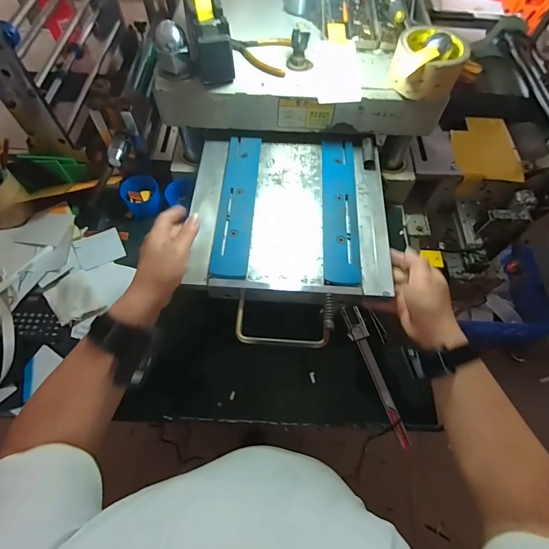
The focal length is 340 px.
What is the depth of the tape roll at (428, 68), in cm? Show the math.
Endpoints: (390, 61), (467, 61)
Real size ~ 10.8 cm
Size in pixels = 467 - 390 = 77 px
Distance from the camera = focal length * real size / size in pixels = 340 * 10.8 / 77 = 47.7 cm
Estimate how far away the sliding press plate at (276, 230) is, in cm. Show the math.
Endpoints: (290, 142), (292, 345)
Real size ~ 29.3 cm
Size in pixels = sqrt((292 - 290)**2 + (345 - 142)**2) = 203 px
Distance from the camera = focal length * real size / size in pixels = 340 * 29.3 / 203 = 49.1 cm
